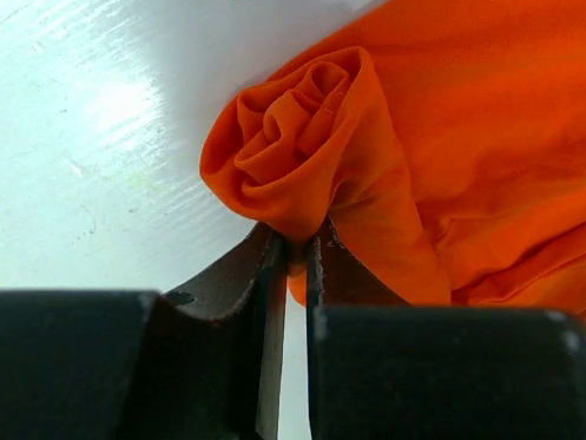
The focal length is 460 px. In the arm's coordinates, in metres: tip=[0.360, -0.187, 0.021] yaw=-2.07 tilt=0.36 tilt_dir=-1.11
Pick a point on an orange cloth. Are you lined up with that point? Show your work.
Orange cloth: at (492, 138)
Where the gripper would land: (295, 196)
Error right in the picture ~ 0.068 m
Error up in the picture ~ 0.017 m
Picture right, in the arm's axes = (cos(yaw), sin(yaw)) = (cos(-2.07), sin(-2.07)) = (-0.479, -0.878)
Picture up, in the arm's axes = (-sin(yaw), cos(yaw)) = (0.878, -0.479)
Move = error right * picture right + error up * picture up = 0.068 * (-0.479, -0.878) + 0.017 * (0.878, -0.479) = (-0.018, -0.068) m
Target = tip + move = (0.360, -0.187) + (-0.018, -0.068) = (0.342, -0.255) m
Length of the move = sqrt((-0.018)**2 + (-0.068)**2) = 0.070 m
Lined up (within 0.02 m)? 0.070 >= 0.02, so no
